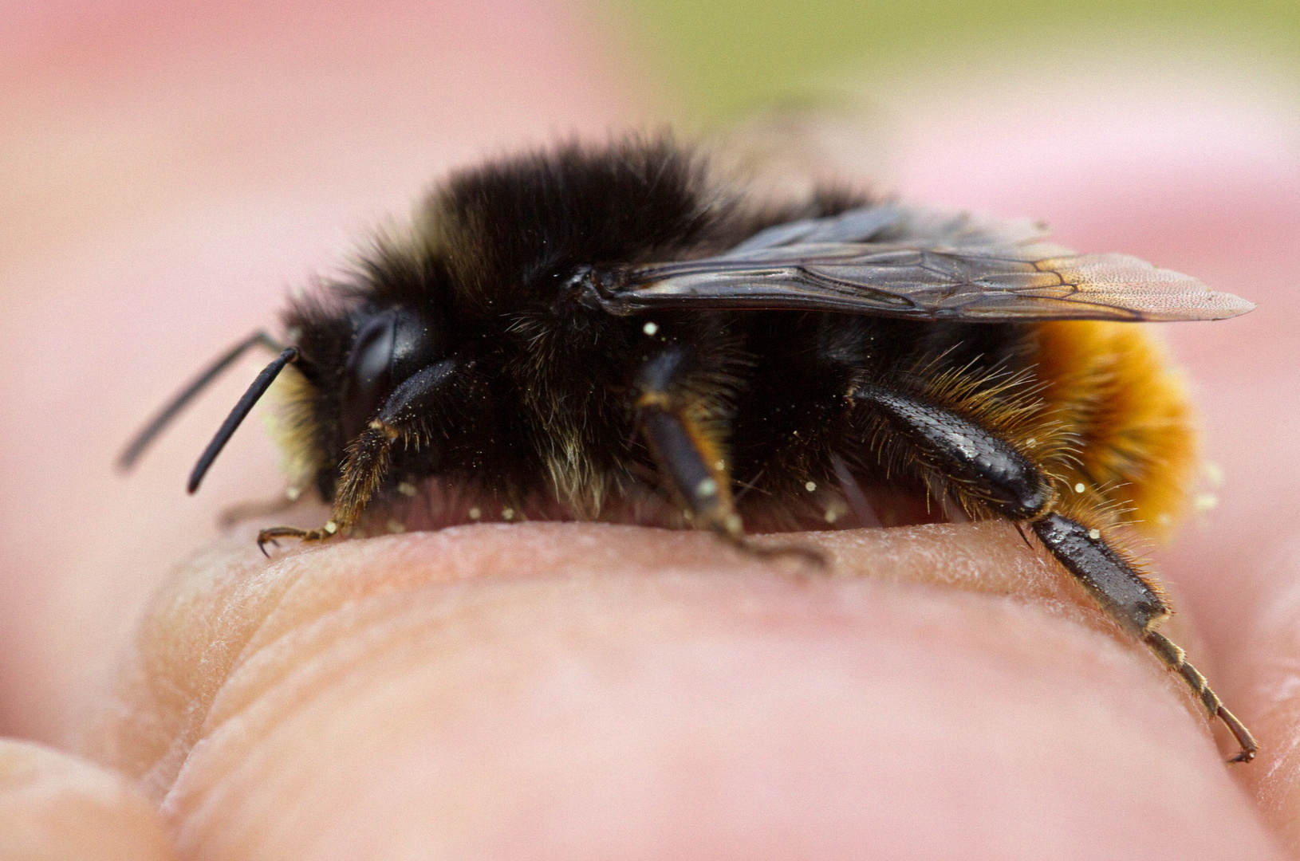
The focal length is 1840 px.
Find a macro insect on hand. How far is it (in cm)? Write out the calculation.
Pixel: (738, 373)
Edge pixels: (231, 350), (1183, 404)
Size in the image = sqrt((1183 - 231)^2 + (404 - 350)^2) = 954 px
True size ≈ 1.4 cm
Depth = focal length * true size / size in the image = 1840 * 1.4 / 954 = 2.7 cm
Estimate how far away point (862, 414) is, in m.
0.027
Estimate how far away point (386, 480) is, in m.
0.027
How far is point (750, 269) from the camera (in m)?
0.027
